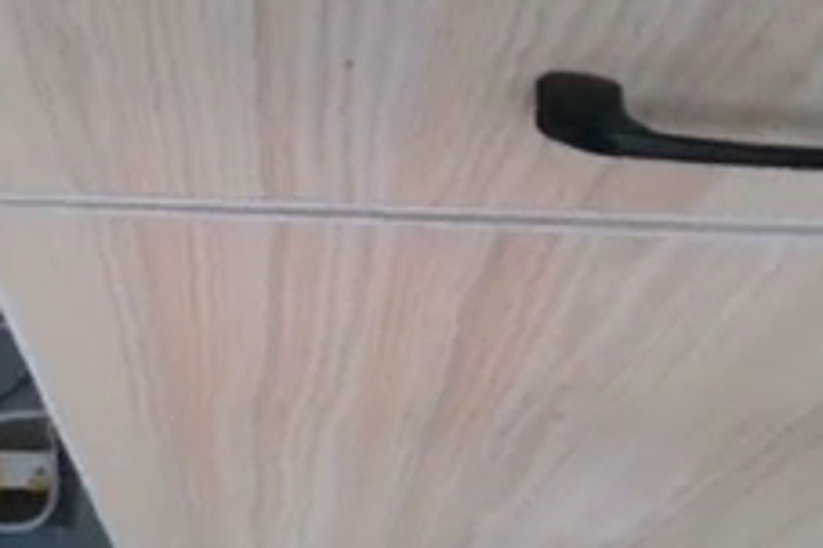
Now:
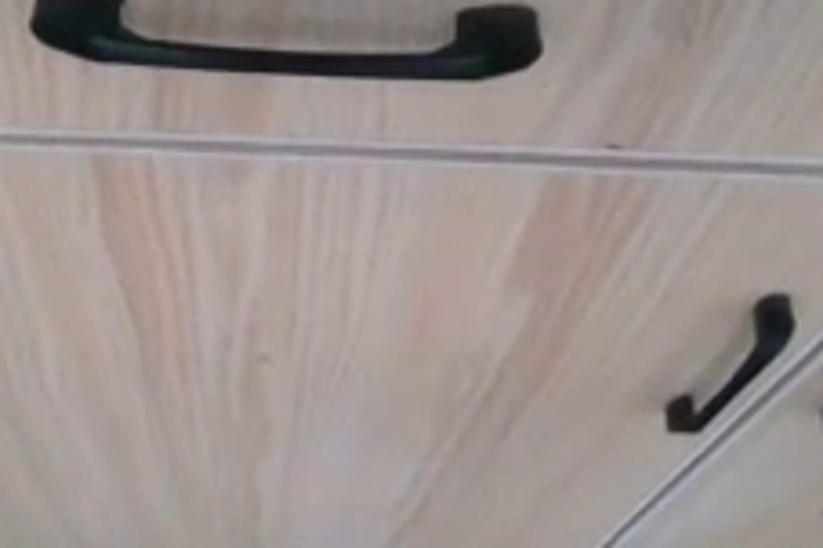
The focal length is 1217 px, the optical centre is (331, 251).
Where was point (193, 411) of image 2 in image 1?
[453, 463]
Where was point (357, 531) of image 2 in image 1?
out of view
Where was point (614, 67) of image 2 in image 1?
out of view
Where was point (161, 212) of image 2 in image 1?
[536, 284]
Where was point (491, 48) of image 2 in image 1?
out of view
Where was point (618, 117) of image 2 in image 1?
out of view
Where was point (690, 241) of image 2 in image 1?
out of view
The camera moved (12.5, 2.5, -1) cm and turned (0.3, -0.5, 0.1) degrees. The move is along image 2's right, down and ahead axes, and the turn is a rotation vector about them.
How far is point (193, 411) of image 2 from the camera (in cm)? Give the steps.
Same point in image 1: (453, 463)
Lens distortion: small
Without the rotation = (453, 463) rotated by (-0.3, 0.5, -0.1) degrees = (464, 470)
Shift in x = 464 - 193 = 271 px
Pixels from centre = 464 - 331 = 133 px
Depth = (focal length * move right - pixels from centre * move ahead) / shift = (1217 * 12.5 - 133 * (-1)) / 271 = (15212.5 - (-133)) / 271 = 15345.5 / 271 = 56.6 cm
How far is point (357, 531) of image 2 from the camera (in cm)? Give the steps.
Same point in image 1: out of view, so can't triangulate
Depth by eye ~ 75.3 cm
